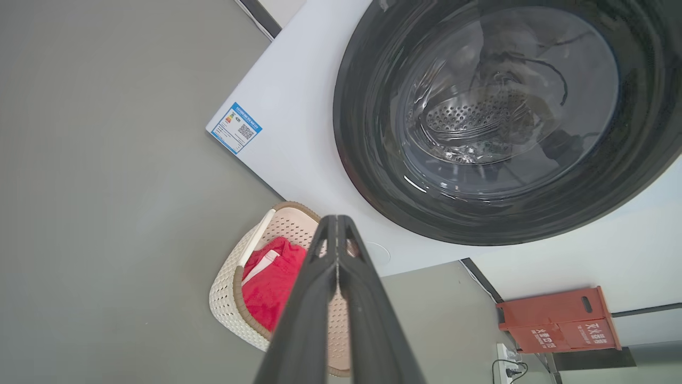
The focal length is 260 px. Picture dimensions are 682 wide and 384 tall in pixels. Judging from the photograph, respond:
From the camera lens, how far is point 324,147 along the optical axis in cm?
52.7

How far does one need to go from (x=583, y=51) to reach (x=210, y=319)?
701mm

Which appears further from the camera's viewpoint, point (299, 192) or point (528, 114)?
point (299, 192)

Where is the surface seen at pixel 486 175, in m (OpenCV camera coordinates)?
(0.294, -0.056, 0.525)

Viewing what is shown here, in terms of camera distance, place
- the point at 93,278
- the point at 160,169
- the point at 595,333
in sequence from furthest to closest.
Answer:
the point at 595,333 > the point at 160,169 > the point at 93,278

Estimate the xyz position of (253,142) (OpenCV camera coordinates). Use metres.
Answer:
(-0.184, -0.131, 0.558)

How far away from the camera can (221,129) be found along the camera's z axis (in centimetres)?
55.6

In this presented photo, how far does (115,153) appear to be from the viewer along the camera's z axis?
43.7 centimetres

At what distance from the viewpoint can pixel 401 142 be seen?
492 mm

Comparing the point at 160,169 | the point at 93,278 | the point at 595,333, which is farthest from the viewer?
the point at 595,333

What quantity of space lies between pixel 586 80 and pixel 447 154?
9.00 inches

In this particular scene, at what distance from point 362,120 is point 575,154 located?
359 millimetres

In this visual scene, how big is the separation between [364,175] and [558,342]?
6.439 feet

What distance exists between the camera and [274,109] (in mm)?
496

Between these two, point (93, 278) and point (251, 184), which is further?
point (251, 184)

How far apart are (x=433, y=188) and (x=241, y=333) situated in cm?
44.8

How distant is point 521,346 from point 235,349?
2.03m

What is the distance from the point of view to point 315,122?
0.49 meters

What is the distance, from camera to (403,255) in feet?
2.36

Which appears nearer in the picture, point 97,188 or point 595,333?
point 97,188

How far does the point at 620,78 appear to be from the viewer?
1.106 ft

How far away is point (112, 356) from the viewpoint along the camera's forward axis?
1.102 ft

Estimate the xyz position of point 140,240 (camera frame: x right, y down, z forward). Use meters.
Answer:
(-0.322, 0.060, 0.414)
